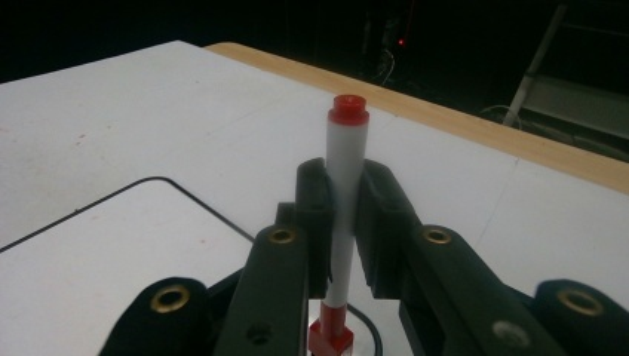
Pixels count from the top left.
What is the depth value of the marker @ (346, 193)? Answer in cm. Number only.
9.2
Estimate the camera's range to the spot at pixel (582, 125). Answer in cm. Number only.
126.1
Need depth of the spot at pixel (134, 168) from the camera. Answer in cm. Number only.
25.9
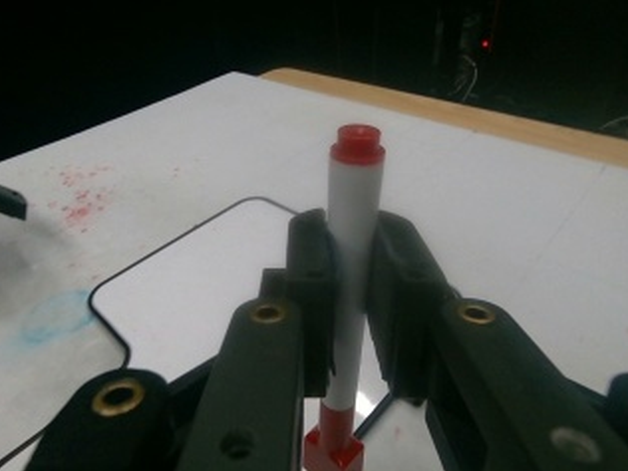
What is the depth value of the spot at pixel (352, 207)? Answer in cm. Number only.
8.7
Estimate the camera's range to the marker @ (352, 211). Answer in cm. Number only.
8.7
Need depth of the spot at pixel (2, 412) from the camera. Answer in cm. Number only.
23.2
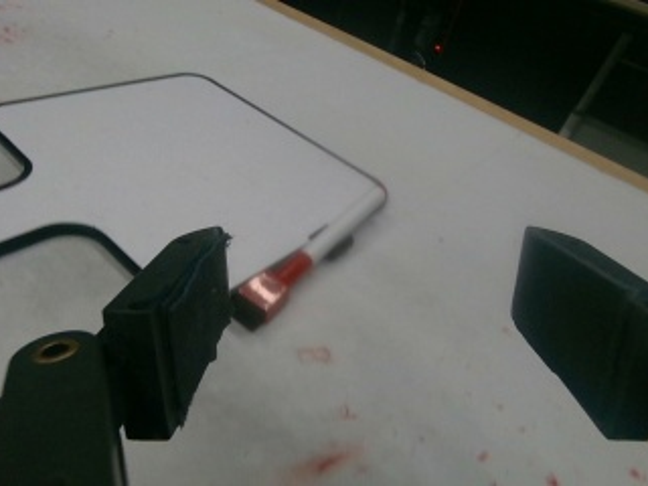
What is the depth value of the spot at pixel (227, 403)? Answer in cm. Number only.
16.2
Estimate the camera's range to the red cap @ (266, 290). Answer in cm. Number only.
19.3
Need depth of the spot at pixel (260, 264) from the camera. Answer in cm. Number only.
21.3
